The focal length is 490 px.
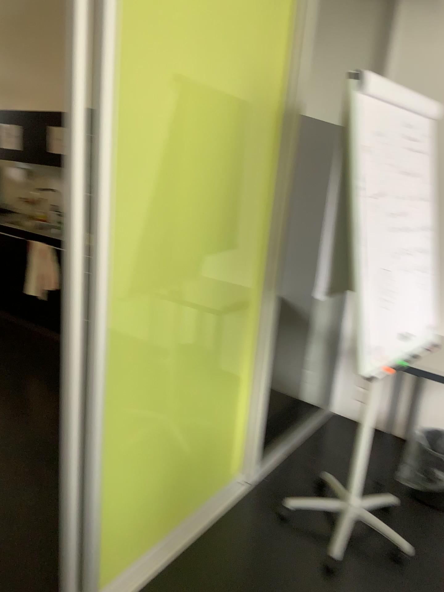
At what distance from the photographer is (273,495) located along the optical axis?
2.48 metres

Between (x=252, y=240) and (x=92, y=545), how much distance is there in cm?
128

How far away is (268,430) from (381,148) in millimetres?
1880

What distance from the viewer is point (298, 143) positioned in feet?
9.88

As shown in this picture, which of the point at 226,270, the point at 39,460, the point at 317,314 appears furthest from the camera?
the point at 317,314

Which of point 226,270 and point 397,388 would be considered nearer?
point 226,270

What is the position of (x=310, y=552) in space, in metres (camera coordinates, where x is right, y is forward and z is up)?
(0.38, 2.13, -1.14)

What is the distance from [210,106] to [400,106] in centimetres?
71

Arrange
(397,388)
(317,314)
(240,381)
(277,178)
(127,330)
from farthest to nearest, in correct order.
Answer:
1. (317,314)
2. (397,388)
3. (240,381)
4. (277,178)
5. (127,330)

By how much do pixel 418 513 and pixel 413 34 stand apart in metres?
2.57

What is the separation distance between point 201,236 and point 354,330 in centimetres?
167

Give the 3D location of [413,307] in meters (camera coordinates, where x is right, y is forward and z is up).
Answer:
(0.80, 2.04, -0.07)

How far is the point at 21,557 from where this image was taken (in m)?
1.96

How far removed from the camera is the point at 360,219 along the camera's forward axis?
1.85 metres

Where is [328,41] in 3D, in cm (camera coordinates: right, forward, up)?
(65, 298, 150)

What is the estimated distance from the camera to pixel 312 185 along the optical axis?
124 inches

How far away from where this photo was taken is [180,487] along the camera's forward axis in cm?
215

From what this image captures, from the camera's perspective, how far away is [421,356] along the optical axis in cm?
227

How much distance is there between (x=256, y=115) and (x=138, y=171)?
0.66 meters

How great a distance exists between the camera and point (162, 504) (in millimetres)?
2049

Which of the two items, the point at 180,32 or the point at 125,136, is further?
the point at 180,32

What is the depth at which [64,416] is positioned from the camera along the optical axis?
1616 mm
